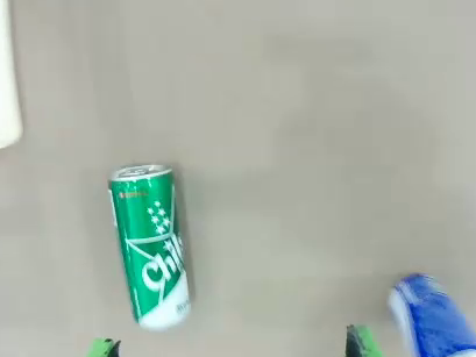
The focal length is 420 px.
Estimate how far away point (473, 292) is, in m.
0.358
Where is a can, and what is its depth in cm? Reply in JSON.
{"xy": [142, 188], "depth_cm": 30.2}
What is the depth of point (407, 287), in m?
0.343
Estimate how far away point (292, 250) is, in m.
0.356
